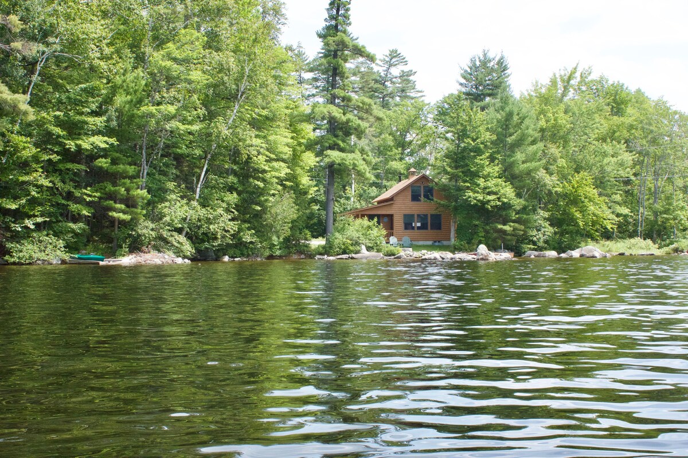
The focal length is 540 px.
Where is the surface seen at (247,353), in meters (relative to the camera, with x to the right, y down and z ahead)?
(-1.04, 1.34, 5.83)

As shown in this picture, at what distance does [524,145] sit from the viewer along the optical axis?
43375 mm

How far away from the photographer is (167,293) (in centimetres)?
1246

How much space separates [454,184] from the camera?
144ft

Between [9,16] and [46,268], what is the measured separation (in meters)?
10.5

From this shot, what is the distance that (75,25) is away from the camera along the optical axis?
2530 centimetres

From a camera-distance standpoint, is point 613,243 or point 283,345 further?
point 613,243

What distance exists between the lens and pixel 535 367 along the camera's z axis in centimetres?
517

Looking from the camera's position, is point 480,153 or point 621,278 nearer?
point 621,278

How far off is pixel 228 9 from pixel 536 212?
28.0 metres

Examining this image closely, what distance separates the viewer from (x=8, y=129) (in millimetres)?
24141

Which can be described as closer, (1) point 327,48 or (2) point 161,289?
(2) point 161,289

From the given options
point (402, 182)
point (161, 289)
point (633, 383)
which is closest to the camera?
point (633, 383)

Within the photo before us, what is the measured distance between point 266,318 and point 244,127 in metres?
26.1

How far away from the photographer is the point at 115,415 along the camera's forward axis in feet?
12.0

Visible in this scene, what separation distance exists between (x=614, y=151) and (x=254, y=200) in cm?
3384

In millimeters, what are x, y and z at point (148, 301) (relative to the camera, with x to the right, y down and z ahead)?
(-3893, 1453, 10758)

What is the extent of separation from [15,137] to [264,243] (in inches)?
611

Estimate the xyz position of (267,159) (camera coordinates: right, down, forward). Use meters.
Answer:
(-5.23, -4.76, 37.00)

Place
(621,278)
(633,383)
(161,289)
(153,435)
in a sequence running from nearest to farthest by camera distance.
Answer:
(153,435), (633,383), (161,289), (621,278)

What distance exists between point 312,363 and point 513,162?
3998cm

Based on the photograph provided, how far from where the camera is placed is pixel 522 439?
3240mm

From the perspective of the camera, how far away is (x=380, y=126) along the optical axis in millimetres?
58344
